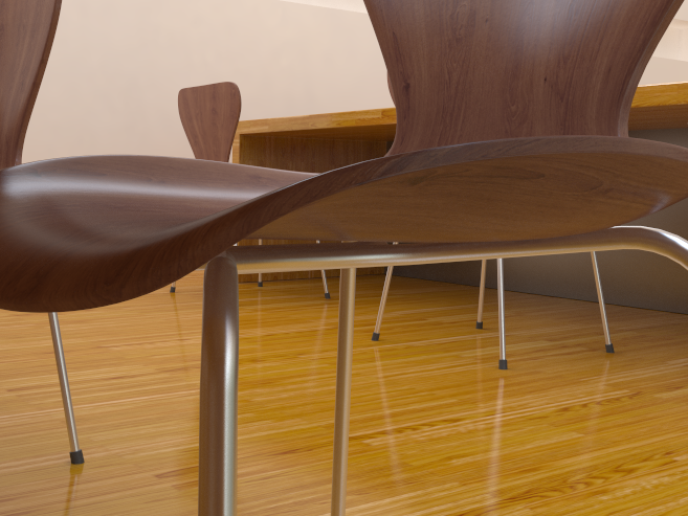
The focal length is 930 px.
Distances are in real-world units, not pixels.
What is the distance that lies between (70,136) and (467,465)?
2.77 m

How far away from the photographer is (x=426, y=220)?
1.14 ft

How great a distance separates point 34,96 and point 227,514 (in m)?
1.07

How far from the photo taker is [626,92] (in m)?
0.51

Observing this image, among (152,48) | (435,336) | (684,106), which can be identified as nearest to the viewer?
(684,106)

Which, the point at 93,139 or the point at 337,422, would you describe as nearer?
the point at 337,422

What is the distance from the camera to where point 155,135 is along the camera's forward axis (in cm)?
386

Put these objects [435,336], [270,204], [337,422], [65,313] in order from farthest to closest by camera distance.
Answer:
1. [65,313]
2. [435,336]
3. [337,422]
4. [270,204]

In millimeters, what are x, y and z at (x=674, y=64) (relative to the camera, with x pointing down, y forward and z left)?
(-1254, 6120, -2135)

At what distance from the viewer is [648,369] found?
198 centimetres

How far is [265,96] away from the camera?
13.7 ft

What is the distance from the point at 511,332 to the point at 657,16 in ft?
6.53

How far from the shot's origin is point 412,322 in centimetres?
257

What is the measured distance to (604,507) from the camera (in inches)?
44.3

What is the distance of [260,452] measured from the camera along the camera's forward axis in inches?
51.4

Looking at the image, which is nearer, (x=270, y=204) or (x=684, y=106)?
(x=270, y=204)

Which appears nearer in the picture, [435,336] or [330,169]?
[435,336]

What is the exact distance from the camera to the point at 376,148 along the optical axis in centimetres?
386

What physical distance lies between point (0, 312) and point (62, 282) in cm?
244

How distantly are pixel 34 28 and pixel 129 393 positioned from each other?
2.23ft

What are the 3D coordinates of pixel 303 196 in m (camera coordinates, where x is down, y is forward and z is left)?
(-0.02, 0.29, 0.01)

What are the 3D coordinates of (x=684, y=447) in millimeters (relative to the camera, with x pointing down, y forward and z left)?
(277, 1394, -497)

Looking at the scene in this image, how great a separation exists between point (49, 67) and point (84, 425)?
2473 millimetres
